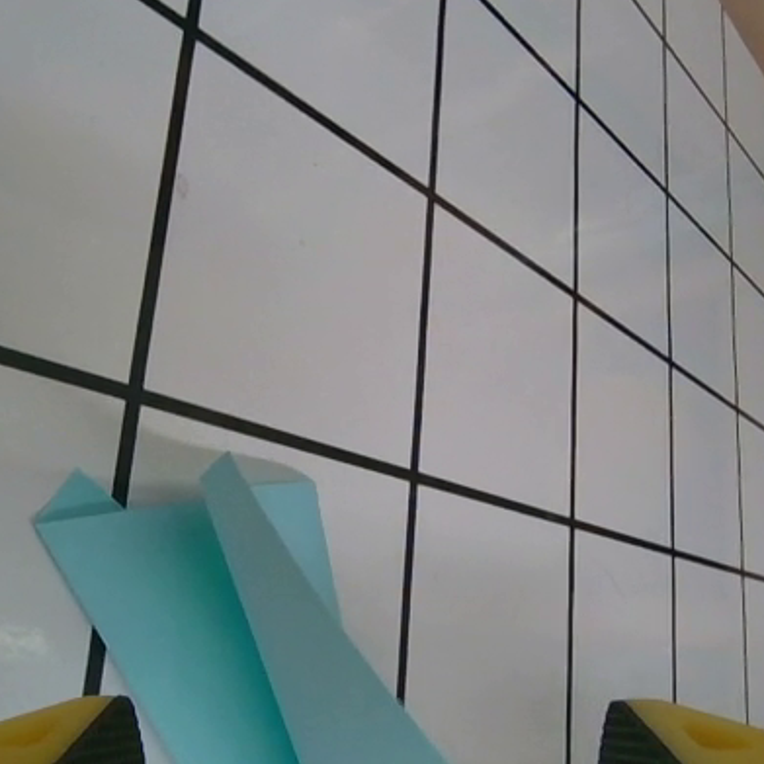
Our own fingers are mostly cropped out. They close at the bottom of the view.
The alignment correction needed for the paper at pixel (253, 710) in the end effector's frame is 0.028 metres left and 0.070 metres down.
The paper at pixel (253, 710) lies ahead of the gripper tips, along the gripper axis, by 0.074 metres.
